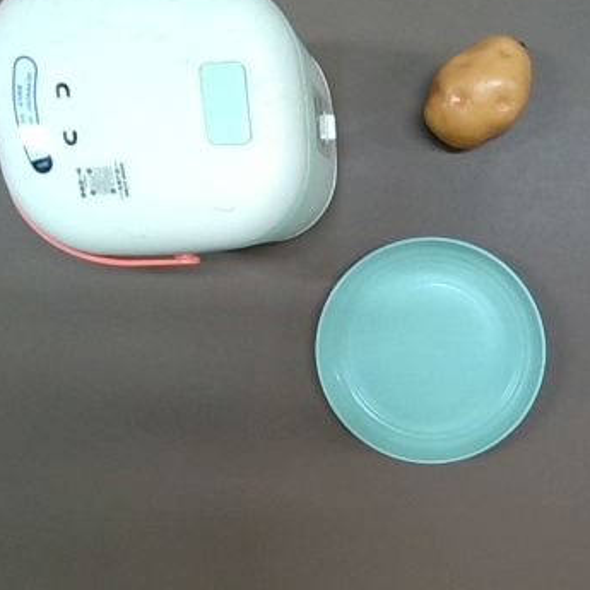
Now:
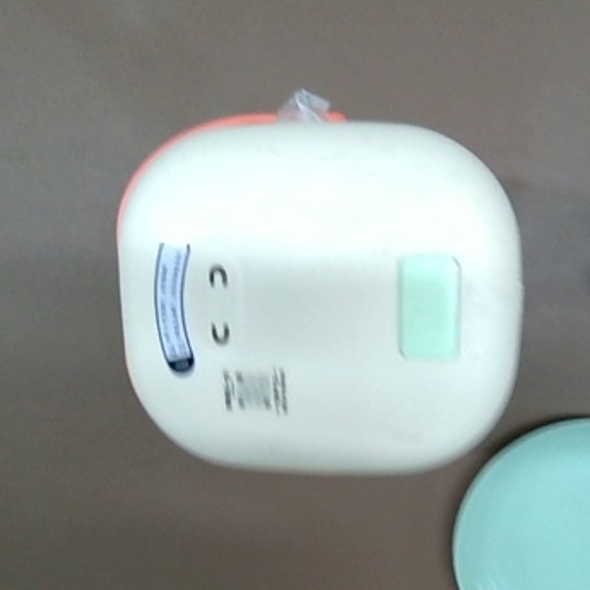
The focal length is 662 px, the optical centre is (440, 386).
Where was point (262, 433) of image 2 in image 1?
[113, 216]
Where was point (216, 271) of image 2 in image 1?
[60, 86]
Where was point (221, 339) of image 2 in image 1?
[71, 142]
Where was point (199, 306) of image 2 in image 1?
[50, 116]
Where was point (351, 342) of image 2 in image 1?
[171, 136]
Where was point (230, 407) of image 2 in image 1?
[84, 196]
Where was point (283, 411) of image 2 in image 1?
[125, 195]
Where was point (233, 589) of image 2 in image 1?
[139, 416]
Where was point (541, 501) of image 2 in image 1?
[384, 314]
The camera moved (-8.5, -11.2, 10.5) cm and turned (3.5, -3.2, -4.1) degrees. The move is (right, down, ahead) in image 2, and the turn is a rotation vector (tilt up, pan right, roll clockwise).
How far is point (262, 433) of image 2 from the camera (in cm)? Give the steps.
In image 1: (113, 216)
Lens distortion: small
With the camera's turn undone = (113, 216) rotated by (-3.5, 3.2, 4.1) degrees = (173, 241)
Parallax in y = 241 - 433 = -192 px
Pixels from centre = 241 - 386 = -145 px
Depth = (focal length · move down - pixels from centre · move ahead) / parallax = (662 · (-11.2) - (-145) · 10.5) / (-192) = (-7414.4 - (-1522.5)) / (-192) = -5891.9 / (-192) = 30.7 cm
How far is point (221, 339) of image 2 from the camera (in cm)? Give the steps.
In image 1: (71, 142)
Lens distortion: small
With the camera's turn undone = (71, 142) rotated by (-3.5, 3.2, 4.1) degrees = (141, 170)
Parallax in y = 170 - 339 = -169 px
Pixels from centre = 170 - 386 = -216 px
Depth = (focal length · move down - pixels from centre · move ahead) / parallax = (662 · (-11.2) - (-216) · 10.5) / (-169) = (-7414.4 - (-2268)) / (-169) = -5146.4 / (-169) = 30.5 cm
